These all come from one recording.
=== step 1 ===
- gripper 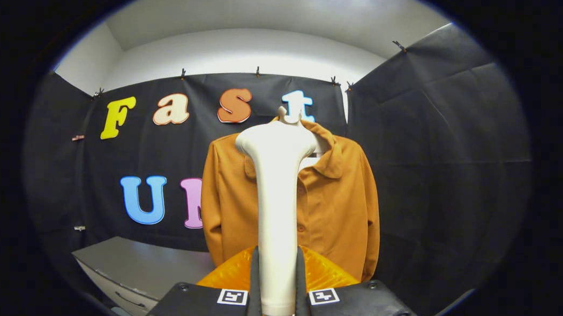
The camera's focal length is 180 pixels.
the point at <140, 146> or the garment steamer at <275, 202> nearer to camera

The garment steamer at <275, 202>.

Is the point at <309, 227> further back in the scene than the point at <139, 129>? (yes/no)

No.

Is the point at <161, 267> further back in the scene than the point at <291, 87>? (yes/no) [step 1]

No.

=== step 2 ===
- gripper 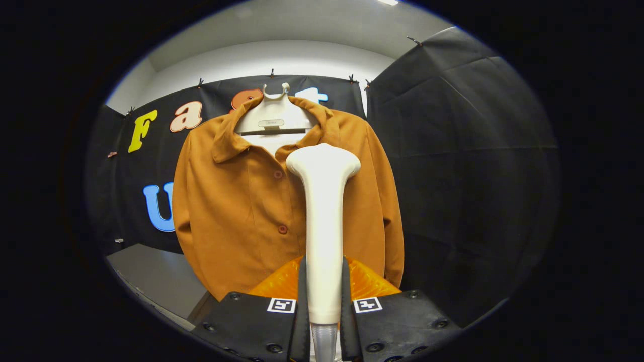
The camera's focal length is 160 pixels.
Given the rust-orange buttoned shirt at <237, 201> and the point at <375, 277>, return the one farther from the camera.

The rust-orange buttoned shirt at <237, 201>.

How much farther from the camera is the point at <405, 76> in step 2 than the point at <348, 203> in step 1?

21.1 cm.

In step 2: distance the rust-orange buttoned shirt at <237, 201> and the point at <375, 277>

23.6 cm.

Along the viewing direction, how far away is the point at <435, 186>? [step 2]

53.7 cm.

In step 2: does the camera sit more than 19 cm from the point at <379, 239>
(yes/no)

Yes.

